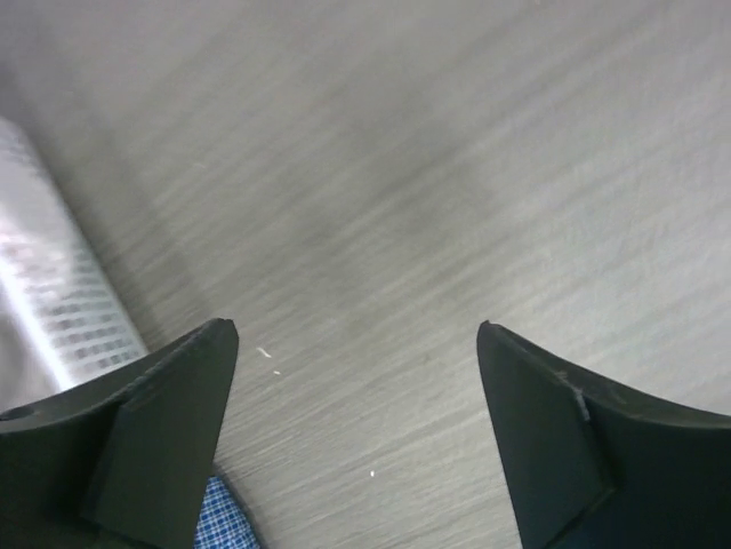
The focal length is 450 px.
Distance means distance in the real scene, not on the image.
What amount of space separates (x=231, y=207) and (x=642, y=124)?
0.892ft

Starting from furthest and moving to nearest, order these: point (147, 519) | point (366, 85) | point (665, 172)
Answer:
point (366, 85)
point (665, 172)
point (147, 519)

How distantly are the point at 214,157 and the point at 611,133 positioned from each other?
0.867 ft

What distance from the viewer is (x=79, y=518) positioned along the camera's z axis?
0.069 metres

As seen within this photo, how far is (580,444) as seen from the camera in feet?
0.264

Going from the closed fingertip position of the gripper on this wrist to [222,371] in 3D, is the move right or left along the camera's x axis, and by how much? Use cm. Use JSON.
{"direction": "left", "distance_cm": 4.0}

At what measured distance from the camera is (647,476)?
0.204 feet

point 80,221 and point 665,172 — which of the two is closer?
point 665,172

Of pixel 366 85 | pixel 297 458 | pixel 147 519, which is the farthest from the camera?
pixel 297 458

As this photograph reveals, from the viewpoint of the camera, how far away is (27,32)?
1.153 feet

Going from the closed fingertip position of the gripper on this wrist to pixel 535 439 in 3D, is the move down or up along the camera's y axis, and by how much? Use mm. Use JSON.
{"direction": "down", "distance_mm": 19}

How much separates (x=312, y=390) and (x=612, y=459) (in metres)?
0.276

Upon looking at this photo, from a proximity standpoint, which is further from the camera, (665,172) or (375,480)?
(375,480)

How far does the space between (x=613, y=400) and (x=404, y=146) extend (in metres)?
0.239

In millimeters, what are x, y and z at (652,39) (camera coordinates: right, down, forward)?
(163, -135, 253)

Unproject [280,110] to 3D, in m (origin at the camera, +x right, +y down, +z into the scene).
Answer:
(-0.060, -0.116, 0.310)

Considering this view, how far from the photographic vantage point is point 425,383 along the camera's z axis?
309 millimetres

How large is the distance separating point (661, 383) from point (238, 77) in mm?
345

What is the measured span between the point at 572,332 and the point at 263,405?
226 mm

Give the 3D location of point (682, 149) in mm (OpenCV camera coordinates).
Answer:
(182, -74, 256)

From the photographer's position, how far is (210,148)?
32.6 cm

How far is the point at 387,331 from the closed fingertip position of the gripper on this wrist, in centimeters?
16.4

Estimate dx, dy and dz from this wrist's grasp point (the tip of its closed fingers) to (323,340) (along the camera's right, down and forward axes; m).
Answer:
(-0.027, 0.027, 0.174)

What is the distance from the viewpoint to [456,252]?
0.963 ft

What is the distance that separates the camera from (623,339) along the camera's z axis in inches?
10.84

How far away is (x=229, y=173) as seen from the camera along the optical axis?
12.80 inches

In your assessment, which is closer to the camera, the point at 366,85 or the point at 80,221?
the point at 366,85
